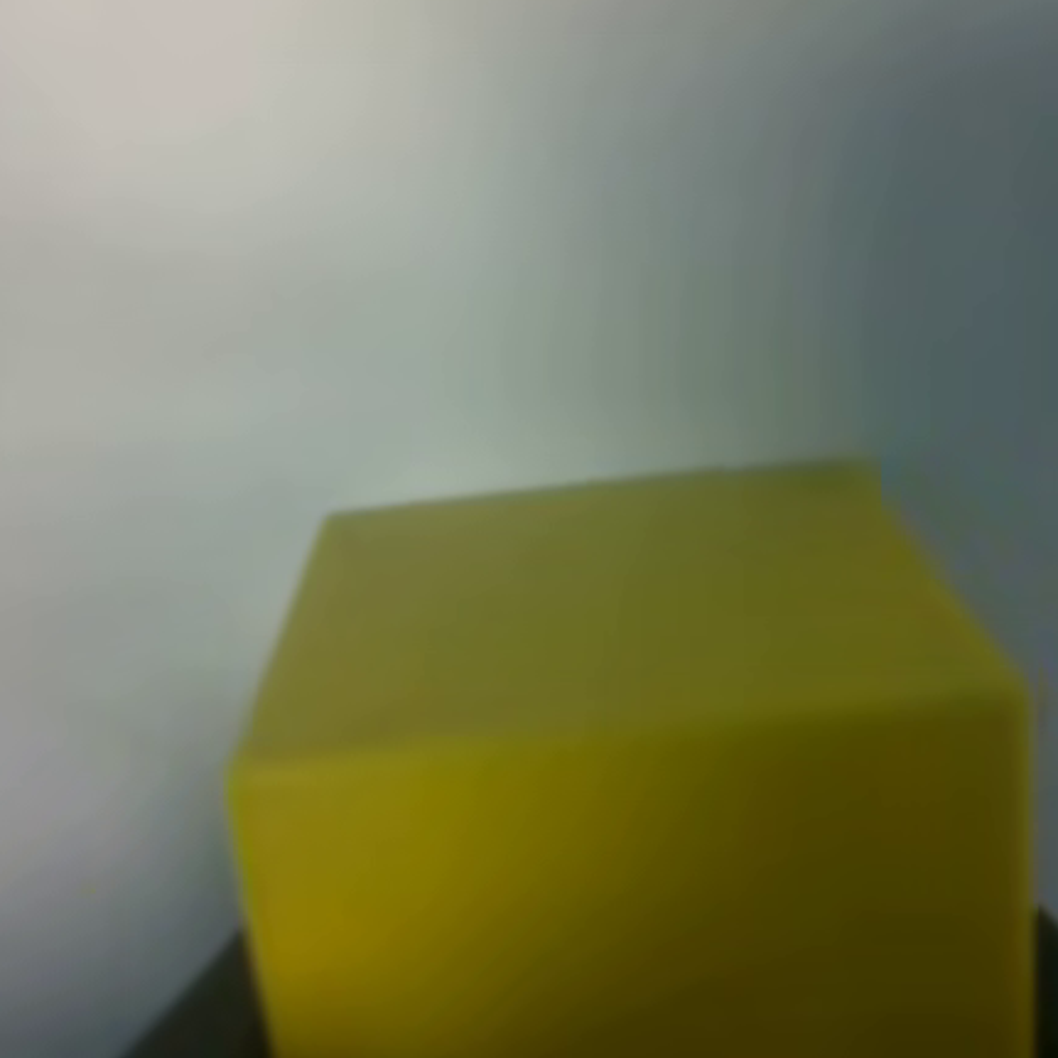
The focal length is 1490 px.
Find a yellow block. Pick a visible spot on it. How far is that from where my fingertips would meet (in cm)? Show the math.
Where the fingertips would meet: at (603, 914), depth ≈ 12.0 cm
Yellow block: at (629, 784), depth ≈ 8.1 cm
Ahead = object depth − fingertip depth = 8.1 − 12.0 = -3.9 cm
Right of the fingertips ≈ 0.1 cm
Down from the fingertips ≈ -1.7 cm
Total distance = √(ahead² + right² + down²) = √((-3.9)² + 0.1² + (-1.7)²) = 4.3 cm
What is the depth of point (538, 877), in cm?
8.3
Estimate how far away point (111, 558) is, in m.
0.11
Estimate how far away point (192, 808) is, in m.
0.12
